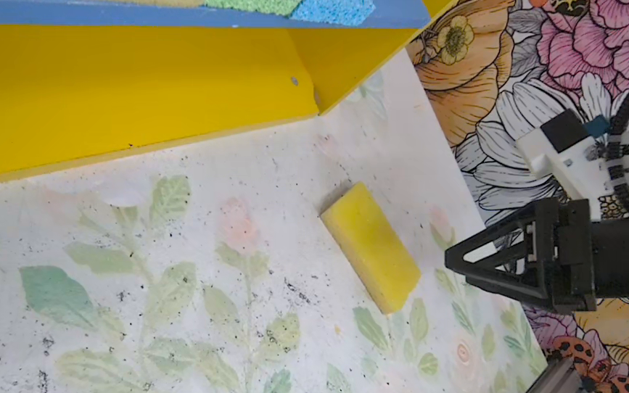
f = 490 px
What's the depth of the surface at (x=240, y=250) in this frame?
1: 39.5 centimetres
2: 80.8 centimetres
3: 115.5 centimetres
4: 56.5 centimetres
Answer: 1: 39.5 centimetres
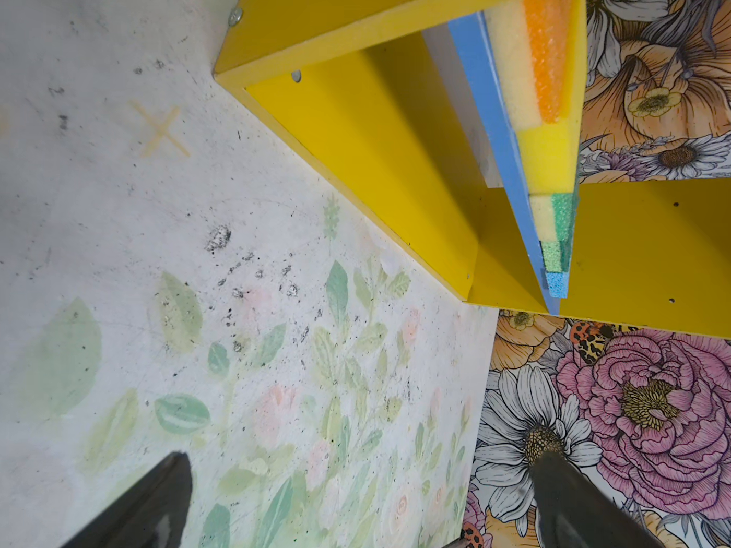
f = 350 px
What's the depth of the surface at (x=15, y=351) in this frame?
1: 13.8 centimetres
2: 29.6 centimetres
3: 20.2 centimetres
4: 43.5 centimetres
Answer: 1: 13.8 centimetres
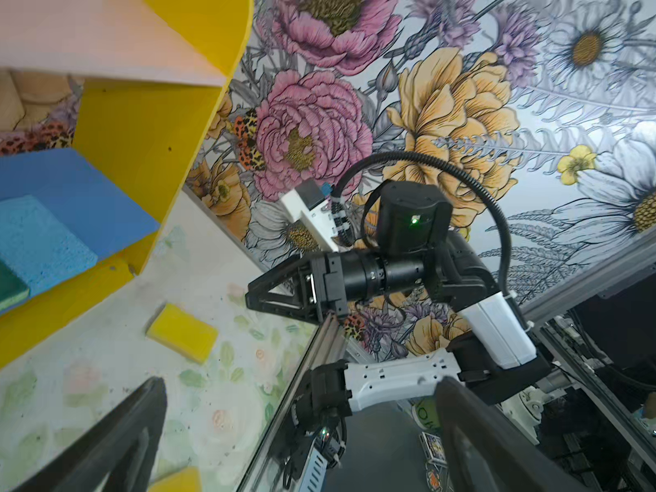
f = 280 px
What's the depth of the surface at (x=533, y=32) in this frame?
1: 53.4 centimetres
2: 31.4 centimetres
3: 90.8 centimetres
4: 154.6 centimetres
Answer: 1: 53.4 centimetres
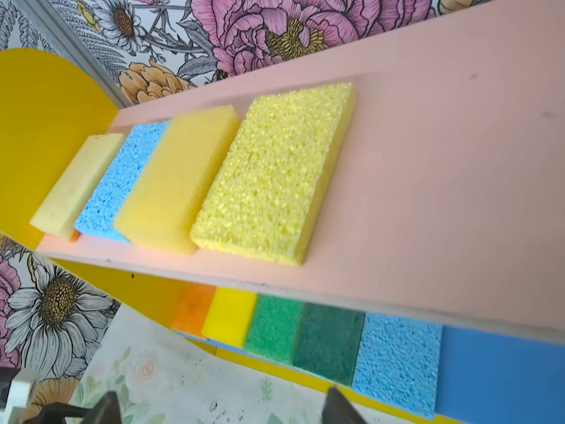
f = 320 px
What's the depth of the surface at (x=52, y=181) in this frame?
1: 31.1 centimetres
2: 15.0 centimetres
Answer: 1: 31.1 centimetres
